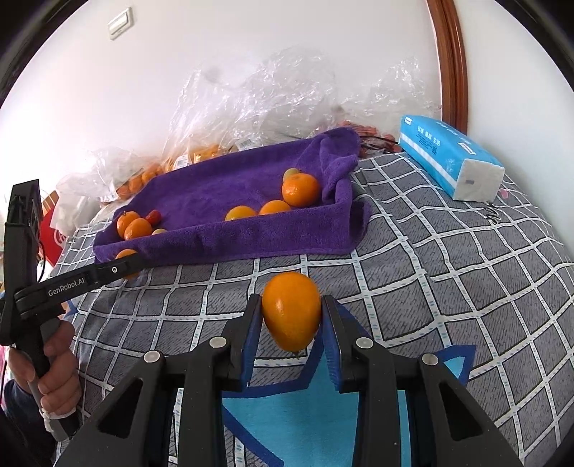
[request] the depth at the spot at pixel x=264, y=391? Reply in plain English.
[reply] Its depth is about 4.2 in.
[request] Seen from the camera, which is farther off, the spot at pixel x=446, y=195 or the spot at pixel x=199, y=142? Reply in plain English.
[reply] The spot at pixel x=199, y=142, it's more distant.
[request] camera to the spot at pixel x=397, y=116 distance pls
Reply in plain English.
[reply] Roughly 13.8 in from the viewpoint.
[request] Could you estimate how far the spot at pixel x=320, y=210 is from the camera? Reply in plain English.
[reply] It's roughly 6.8 in from the lens.
[request] the depth at the spot at pixel x=129, y=282? Reply in plain English.
[reply] I'd say 8.1 in.
